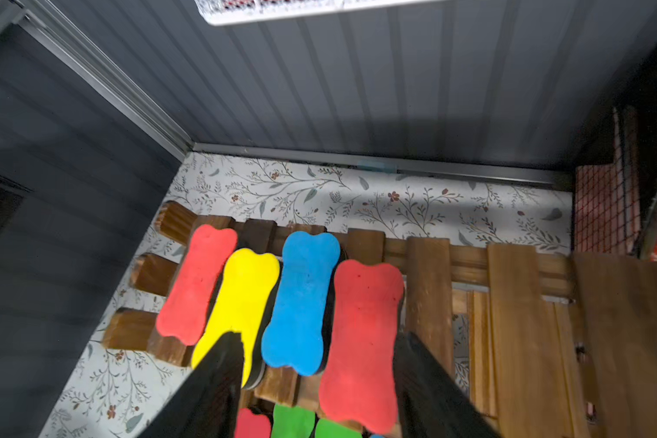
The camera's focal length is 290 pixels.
If the hand keeps moving straight where it points, how far until the fingertips are level with the bottom red eraser @ (358, 396)? In millimeters, please. Tell me briefly.
Answer:
The bottom red eraser @ (358, 396): 17 mm.
What's the image-vertical offset of the bottom red eraser @ (358, 396) from the gripper's line in the wrist camera? In millimeters, please. Answer in a sentence.
Answer:
That's 56 mm down, gripper frame.
In this wrist-cam shot, is the blue eraser @ (291, 342) right of the fingers?
Answer:
no
